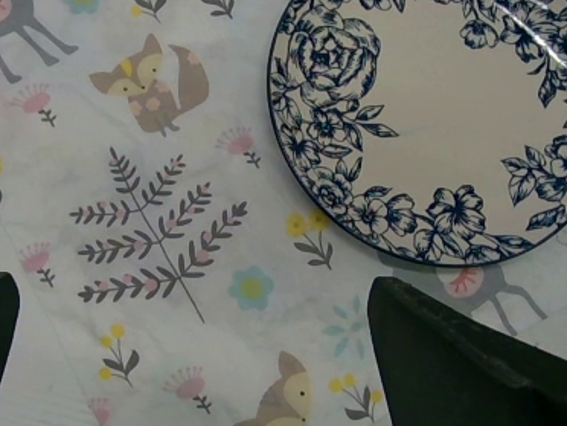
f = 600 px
what is distance of the spot at column 229, row 263 to the camera
(in centimetres) Roughly is fine. Answer: 35 cm.
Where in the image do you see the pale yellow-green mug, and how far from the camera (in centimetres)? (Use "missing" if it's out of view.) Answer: missing
How far does the spot at column 113, row 87 lie from the point of view of this shot in centimetres? Roughly is fine. Answer: 36 cm.
